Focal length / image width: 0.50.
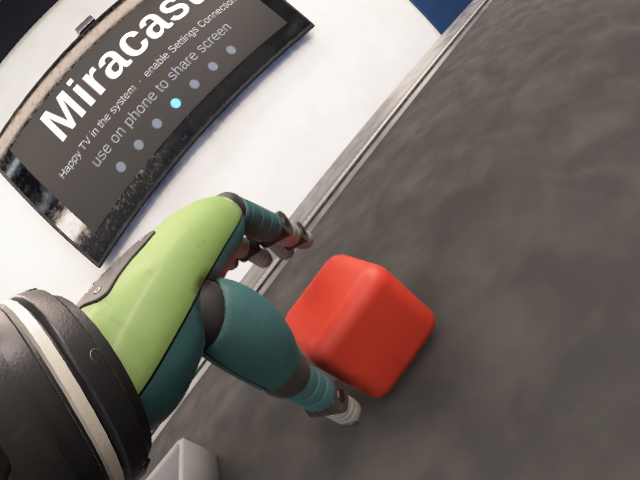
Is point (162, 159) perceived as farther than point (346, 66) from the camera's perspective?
No

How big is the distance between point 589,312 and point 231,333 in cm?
14.2

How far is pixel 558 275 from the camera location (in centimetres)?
12.6

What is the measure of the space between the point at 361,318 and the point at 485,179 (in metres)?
0.15

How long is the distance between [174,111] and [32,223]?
1.33 metres

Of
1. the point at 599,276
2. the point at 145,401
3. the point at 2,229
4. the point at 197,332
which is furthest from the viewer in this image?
the point at 2,229

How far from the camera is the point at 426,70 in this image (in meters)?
0.54

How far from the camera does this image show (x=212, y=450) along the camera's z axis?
25.8 cm

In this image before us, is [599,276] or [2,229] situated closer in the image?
[599,276]

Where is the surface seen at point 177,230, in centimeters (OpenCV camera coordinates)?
(-4.8, -0.3, 10.2)

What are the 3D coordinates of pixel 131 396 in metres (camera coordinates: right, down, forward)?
(-0.043, 0.035, 0.058)

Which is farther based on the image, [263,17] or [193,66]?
[263,17]

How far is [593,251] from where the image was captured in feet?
0.38

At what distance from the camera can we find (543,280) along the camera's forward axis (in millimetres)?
132

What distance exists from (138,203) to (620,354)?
221.1 cm

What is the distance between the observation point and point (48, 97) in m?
1.52

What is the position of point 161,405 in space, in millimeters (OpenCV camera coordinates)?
(-40, 42, 67)

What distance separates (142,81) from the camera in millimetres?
1766

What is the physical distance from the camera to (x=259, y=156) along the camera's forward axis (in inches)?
87.82

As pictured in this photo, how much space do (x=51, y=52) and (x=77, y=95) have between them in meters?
0.59

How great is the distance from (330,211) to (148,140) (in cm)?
188.7

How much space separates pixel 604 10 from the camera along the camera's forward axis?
0.626 feet

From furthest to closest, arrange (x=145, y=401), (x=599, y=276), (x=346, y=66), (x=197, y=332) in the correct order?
(x=346, y=66), (x=599, y=276), (x=197, y=332), (x=145, y=401)
